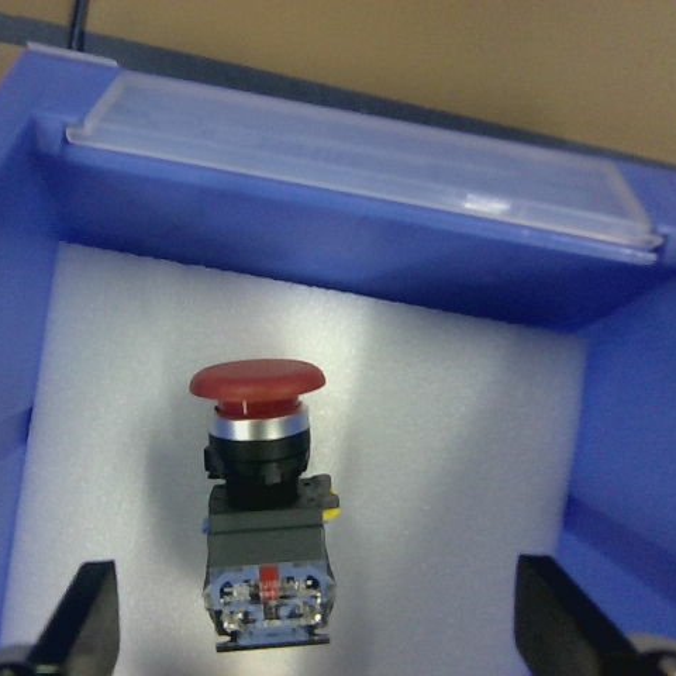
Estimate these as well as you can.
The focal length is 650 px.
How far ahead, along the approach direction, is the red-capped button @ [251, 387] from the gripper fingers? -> 21 mm
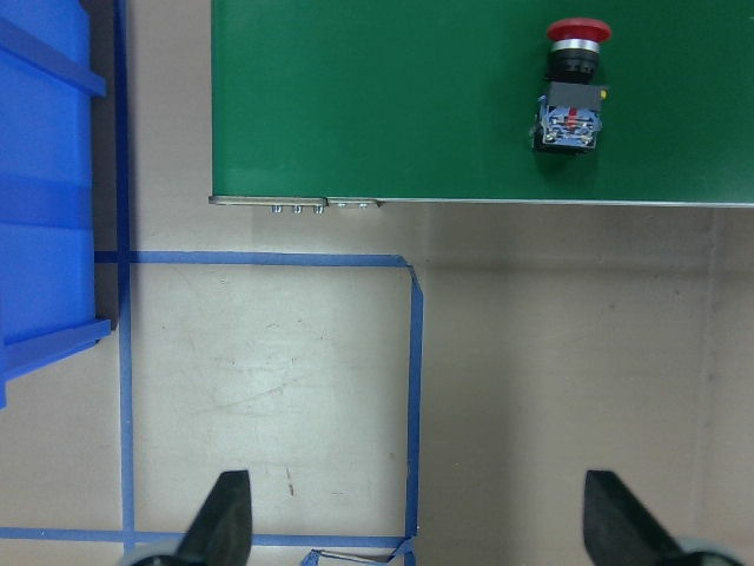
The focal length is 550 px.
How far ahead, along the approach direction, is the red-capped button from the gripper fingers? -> 208 mm
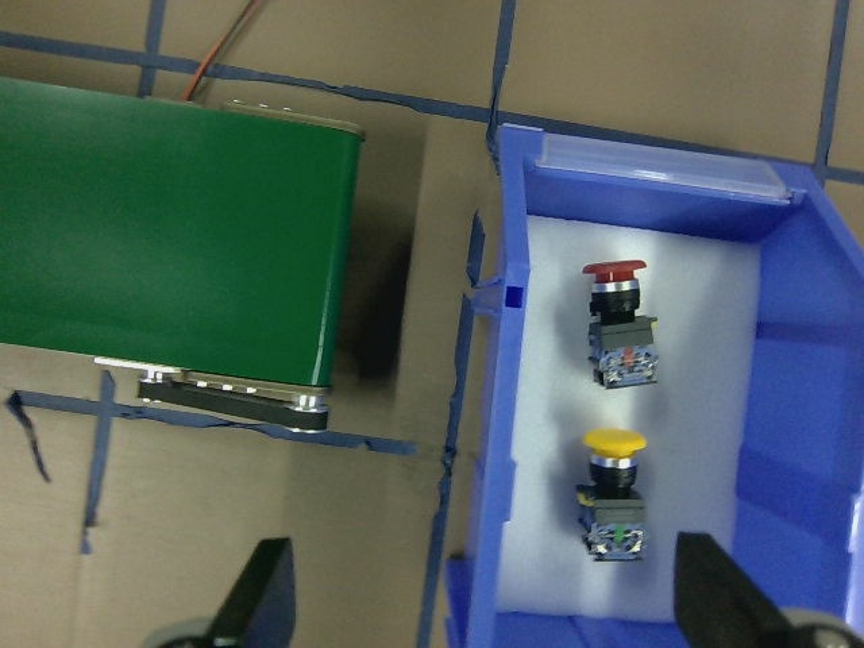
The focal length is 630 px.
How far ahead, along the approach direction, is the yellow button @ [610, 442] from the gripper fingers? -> 227 mm
